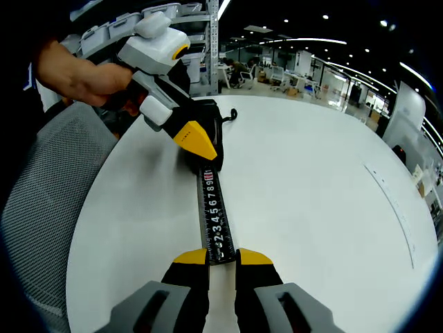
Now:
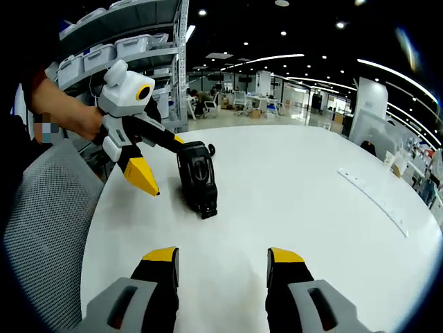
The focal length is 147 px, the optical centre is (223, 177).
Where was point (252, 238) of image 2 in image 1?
[252, 218]
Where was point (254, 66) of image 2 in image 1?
[294, 45]
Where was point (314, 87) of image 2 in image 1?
[354, 78]
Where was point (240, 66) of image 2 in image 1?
[280, 42]
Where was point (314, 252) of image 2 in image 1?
[318, 253]
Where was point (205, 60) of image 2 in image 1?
[244, 31]
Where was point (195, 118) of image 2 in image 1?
[229, 87]
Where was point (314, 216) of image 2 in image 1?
[329, 211]
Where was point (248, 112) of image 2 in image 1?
[284, 89]
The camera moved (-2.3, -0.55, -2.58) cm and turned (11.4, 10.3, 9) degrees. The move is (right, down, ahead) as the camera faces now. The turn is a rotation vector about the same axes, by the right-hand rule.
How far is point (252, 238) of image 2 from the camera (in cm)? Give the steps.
Same point in image 1: (252, 218)
Lens distortion: too large to triangulate
Depth ≈ 17.1 cm
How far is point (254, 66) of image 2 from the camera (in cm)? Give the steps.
Same point in image 1: (294, 45)
Lens distortion: too large to triangulate
Depth ≈ 437.5 cm
